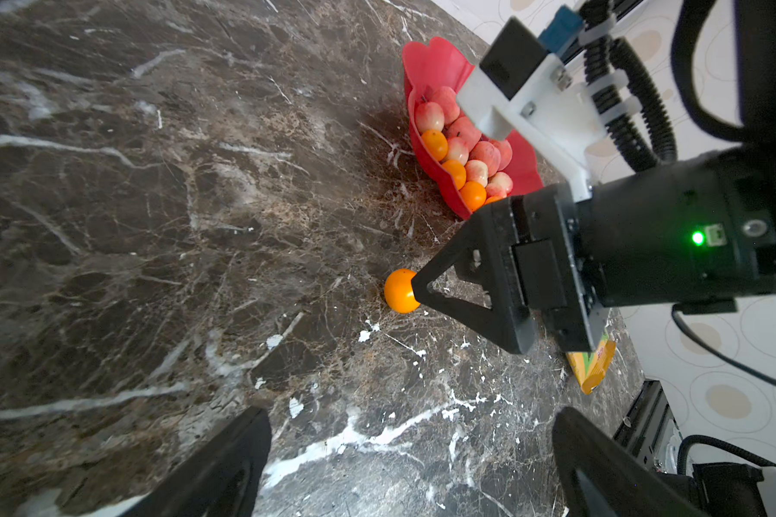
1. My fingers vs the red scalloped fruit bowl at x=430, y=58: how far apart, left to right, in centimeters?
right 2.4
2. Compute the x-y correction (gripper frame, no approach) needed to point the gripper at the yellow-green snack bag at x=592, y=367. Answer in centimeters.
right 25.2 / down 22.0
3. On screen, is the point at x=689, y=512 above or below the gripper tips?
below
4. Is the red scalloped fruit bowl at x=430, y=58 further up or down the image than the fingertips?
up
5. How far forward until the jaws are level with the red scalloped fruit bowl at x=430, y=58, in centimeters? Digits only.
33.7
